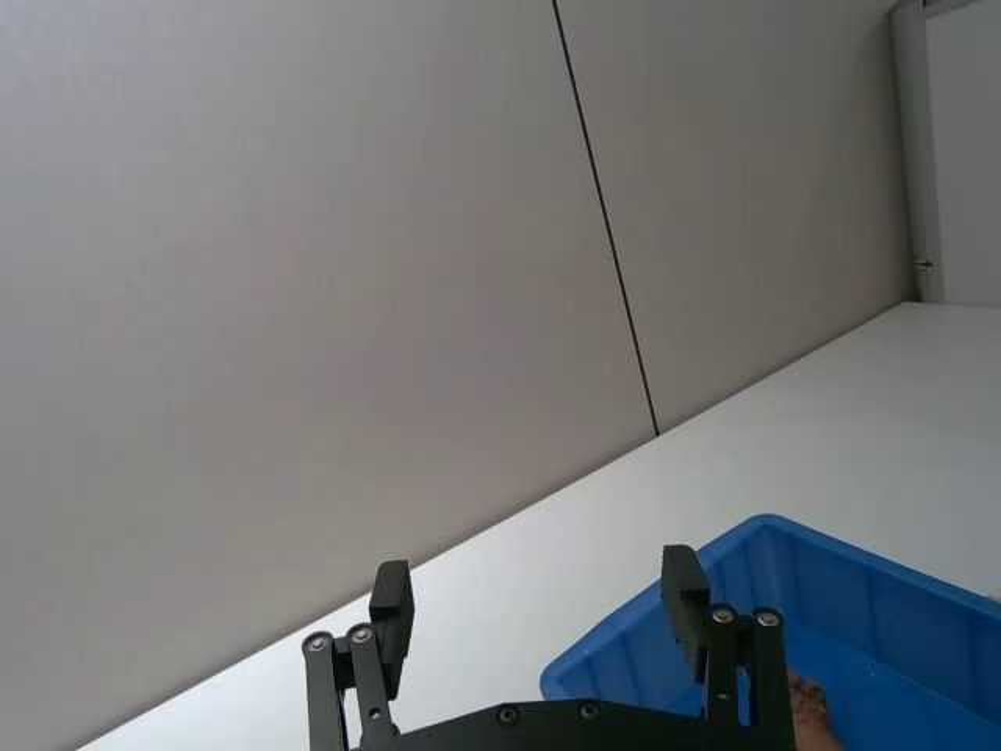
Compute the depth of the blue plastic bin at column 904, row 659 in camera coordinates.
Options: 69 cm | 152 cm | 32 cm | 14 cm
32 cm
